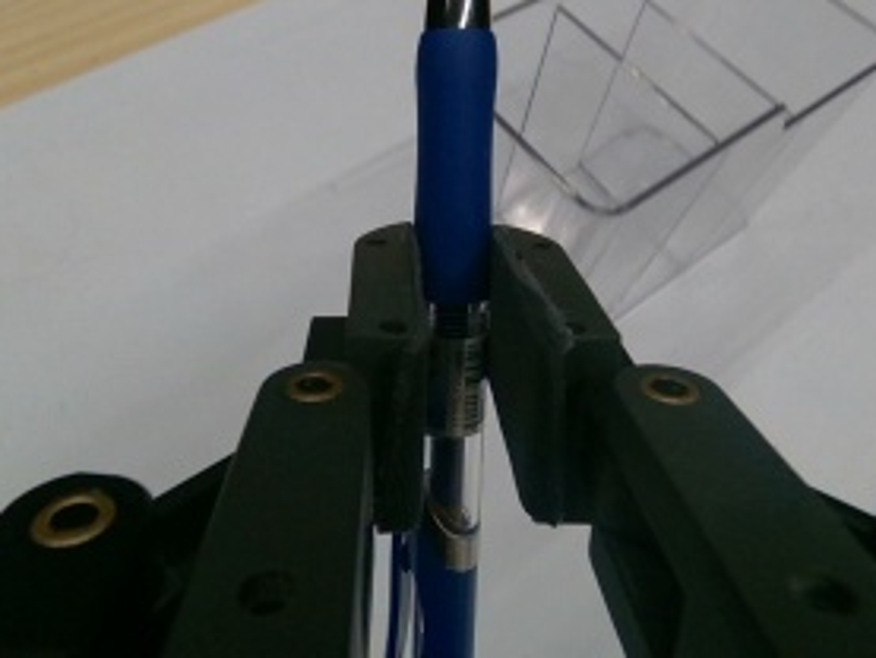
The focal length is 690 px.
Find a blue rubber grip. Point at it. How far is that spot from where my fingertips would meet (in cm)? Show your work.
Where the fingertips would meet: pixel (463, 324), depth ≈ 11.4 cm
Blue rubber grip: pixel (456, 49), depth ≈ 8.9 cm
Ahead = object depth − fingertip depth = 8.9 − 11.4 = -2.5 cm
Right of the fingertips ≈ -0.3 cm
Down from the fingertips ≈ -3.7 cm
Straight-line distance = √(ahead² + right² + down²) = √((-2.5)² + (-0.3)² + (-3.7)²) = 4.5 cm
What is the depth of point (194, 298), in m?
0.241
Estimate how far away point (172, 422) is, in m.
0.220
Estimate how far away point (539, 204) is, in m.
0.158
